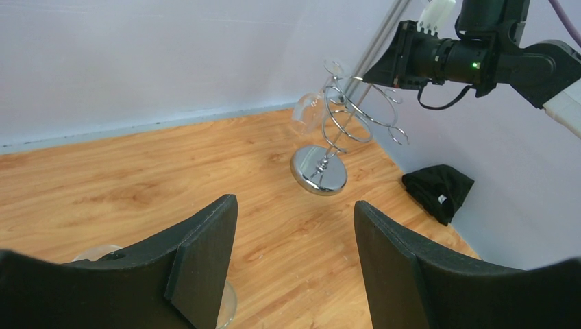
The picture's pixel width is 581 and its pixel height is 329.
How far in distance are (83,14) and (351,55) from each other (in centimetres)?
67.9

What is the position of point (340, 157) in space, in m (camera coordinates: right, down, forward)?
(0.121, -0.026, 0.807)

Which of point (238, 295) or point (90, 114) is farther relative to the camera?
point (90, 114)

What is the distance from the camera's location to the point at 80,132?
1.893 feet

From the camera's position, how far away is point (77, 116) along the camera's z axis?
550mm

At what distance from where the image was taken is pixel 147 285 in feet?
0.203

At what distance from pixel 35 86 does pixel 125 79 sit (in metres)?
0.131

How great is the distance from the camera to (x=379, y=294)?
10.2 centimetres

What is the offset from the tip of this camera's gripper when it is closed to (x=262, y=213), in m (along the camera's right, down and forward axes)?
(-0.068, 0.075, 0.456)

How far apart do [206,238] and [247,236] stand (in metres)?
0.477

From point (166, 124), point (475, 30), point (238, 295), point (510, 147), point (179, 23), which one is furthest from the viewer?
point (510, 147)

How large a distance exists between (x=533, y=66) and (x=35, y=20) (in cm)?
65.2

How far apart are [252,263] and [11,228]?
36.6 cm

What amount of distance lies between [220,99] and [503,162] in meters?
0.720

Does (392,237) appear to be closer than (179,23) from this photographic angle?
Yes

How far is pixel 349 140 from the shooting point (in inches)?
34.23

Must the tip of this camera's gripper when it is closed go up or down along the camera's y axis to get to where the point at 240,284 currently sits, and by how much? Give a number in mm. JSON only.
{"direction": "down", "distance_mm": 181}

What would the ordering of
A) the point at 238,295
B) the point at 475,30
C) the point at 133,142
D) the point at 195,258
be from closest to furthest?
the point at 195,258, the point at 475,30, the point at 238,295, the point at 133,142

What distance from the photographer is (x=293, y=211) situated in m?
0.637

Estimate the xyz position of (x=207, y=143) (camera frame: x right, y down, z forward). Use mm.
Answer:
(-200, -54, 669)

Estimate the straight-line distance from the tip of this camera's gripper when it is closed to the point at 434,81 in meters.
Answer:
0.382

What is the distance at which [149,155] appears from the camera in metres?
0.595

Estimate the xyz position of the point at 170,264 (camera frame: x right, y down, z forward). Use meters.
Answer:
(-0.031, 0.024, 0.073)

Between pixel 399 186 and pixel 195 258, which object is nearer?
pixel 195 258

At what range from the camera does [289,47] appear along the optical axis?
729 mm

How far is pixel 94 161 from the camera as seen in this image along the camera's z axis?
54.3 centimetres

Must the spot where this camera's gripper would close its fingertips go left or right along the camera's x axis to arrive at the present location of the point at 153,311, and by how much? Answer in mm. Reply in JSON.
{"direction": "left", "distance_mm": 31}
